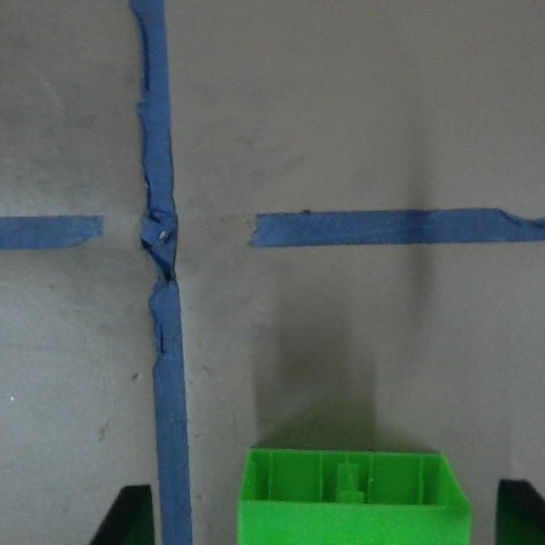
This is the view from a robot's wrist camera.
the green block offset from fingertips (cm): 0 to the right / 0 down / 1 back
